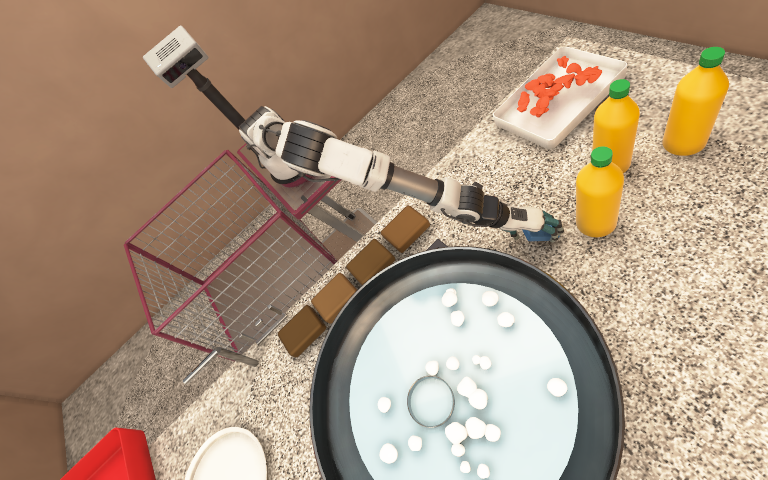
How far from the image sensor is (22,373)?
2.255 m

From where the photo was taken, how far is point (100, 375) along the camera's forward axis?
2495mm

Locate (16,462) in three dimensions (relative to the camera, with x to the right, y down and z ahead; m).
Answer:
(-1.949, 1.180, 2.038)

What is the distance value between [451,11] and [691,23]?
141.0cm

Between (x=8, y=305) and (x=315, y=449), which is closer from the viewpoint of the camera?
(x=315, y=449)

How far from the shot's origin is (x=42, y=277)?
2042mm

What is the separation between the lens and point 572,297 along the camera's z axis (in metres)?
0.772

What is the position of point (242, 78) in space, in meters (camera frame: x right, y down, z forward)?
(-0.773, -0.883, 2.100)

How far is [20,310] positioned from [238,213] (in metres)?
1.231

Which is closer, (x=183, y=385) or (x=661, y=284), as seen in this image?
(x=661, y=284)

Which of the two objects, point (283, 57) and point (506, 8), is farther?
point (506, 8)

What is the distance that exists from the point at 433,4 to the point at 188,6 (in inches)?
60.47

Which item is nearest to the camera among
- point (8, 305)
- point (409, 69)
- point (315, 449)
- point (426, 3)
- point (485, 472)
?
point (485, 472)

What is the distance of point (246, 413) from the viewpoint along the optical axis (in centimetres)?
111.6

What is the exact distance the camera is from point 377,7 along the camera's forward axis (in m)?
2.339

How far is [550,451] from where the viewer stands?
720 mm

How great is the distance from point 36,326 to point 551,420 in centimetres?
268.4

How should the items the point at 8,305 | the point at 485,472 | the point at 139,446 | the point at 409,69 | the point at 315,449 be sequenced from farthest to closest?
the point at 409,69
the point at 8,305
the point at 139,446
the point at 315,449
the point at 485,472

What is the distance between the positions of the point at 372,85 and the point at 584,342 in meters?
2.268

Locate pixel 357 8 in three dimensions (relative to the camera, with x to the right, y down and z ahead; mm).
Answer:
(-156, -1367, 2269)

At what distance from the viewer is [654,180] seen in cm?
97.5

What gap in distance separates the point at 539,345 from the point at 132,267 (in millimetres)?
1335

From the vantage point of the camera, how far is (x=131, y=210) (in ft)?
6.978
